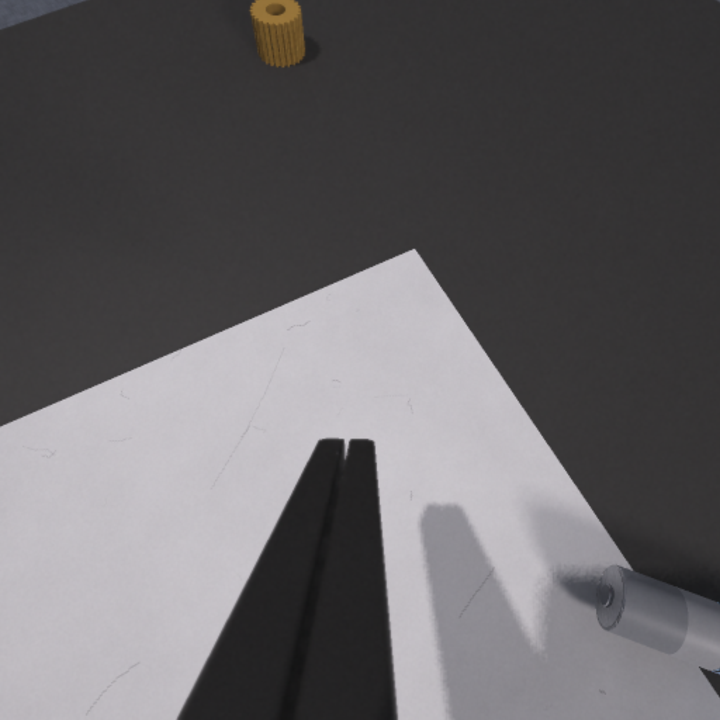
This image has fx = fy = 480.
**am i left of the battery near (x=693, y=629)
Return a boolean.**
true

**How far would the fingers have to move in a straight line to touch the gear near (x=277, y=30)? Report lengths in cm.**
22 cm

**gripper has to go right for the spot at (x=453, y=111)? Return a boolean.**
true

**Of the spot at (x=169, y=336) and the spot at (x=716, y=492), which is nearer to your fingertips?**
the spot at (x=169, y=336)

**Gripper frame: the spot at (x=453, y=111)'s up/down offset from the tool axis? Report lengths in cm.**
up: 8 cm

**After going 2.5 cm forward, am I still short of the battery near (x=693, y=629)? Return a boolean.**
false

